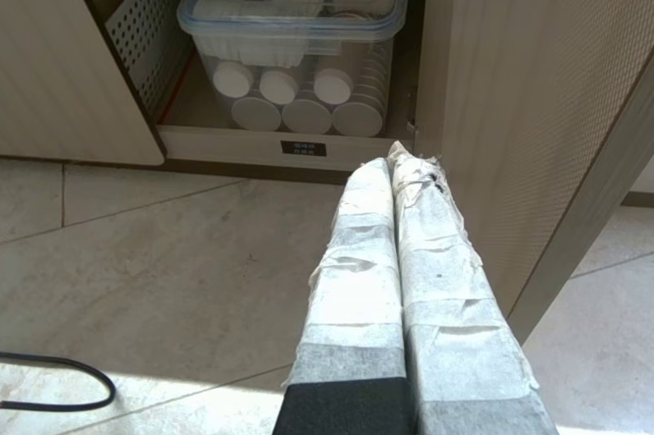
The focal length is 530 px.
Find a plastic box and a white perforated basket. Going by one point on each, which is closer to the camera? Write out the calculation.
Plastic box: at (292, 4), depth ~ 74.2 cm
White perforated basket: at (150, 41), depth ~ 85.0 cm
Depths: 74.2 < 85.0
Closer: plastic box
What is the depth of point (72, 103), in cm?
78.2
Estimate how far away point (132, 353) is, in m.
0.754
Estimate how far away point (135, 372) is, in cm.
73.7
